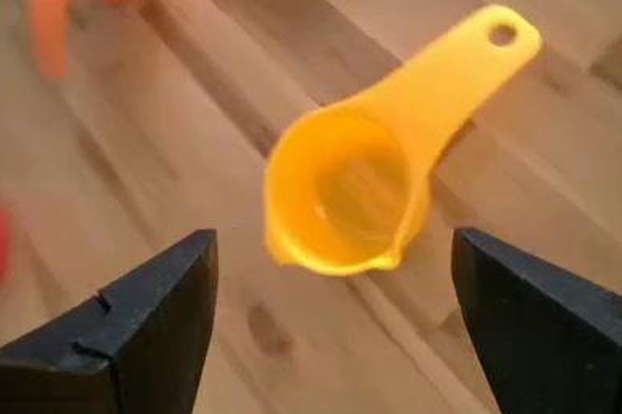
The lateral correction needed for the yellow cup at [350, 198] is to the right.
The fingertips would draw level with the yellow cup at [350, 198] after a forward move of 141 millimeters.
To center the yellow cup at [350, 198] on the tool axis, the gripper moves 18 millimeters right and 53 millimeters down.
